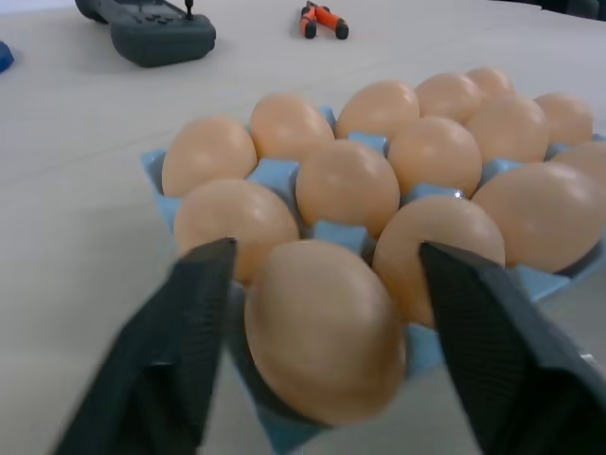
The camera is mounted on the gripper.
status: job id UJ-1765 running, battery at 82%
I need to know which of the light blue egg carton seen at 282,175 and point 483,232 is farther from the camera.
Answer:
light blue egg carton seen at 282,175
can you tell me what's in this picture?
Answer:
a gripper with two dark fingers is reaching toward a light blue tray of brown eggs on a pale table, with a dark device and a small orange and black object in the background.
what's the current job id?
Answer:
UJ-1765
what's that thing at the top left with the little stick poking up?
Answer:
it looks like a dark grey controller or handheld device with a small stick on top.
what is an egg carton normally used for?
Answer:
holding and protecting eggs
